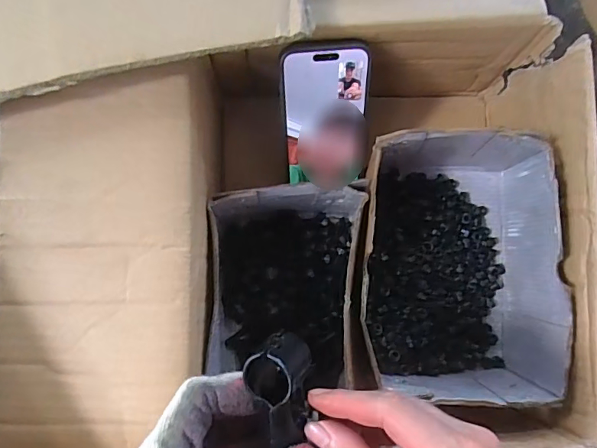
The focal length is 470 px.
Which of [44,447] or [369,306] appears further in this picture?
[369,306]

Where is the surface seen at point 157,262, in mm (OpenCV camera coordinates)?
(-97, 27, 326)

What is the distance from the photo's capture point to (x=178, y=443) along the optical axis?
0.817ft

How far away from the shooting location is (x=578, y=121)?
1.201 feet

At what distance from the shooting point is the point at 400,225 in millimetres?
430

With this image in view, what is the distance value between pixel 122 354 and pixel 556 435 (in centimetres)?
32.6

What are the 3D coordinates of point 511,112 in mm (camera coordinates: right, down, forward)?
(205, -107, 453)

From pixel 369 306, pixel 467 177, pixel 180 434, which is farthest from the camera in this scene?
pixel 467 177

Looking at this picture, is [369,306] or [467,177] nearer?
[369,306]

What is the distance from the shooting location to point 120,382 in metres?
0.319

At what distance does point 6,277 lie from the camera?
1.080ft

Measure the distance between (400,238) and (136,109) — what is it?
0.246 m

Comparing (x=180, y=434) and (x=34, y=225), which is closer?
(x=180, y=434)

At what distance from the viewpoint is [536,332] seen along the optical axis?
395mm

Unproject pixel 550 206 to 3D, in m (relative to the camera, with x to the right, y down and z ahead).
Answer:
(0.197, -0.014, 0.368)

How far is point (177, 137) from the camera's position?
33.3cm

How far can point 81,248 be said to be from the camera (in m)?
0.327

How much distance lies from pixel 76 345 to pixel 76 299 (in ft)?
0.104

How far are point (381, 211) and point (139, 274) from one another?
218mm

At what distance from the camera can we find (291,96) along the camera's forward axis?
389 mm

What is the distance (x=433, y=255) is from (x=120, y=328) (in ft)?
0.911

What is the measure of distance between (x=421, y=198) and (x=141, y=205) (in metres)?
0.255

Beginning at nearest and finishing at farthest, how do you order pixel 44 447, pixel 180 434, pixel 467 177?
pixel 180 434 → pixel 44 447 → pixel 467 177
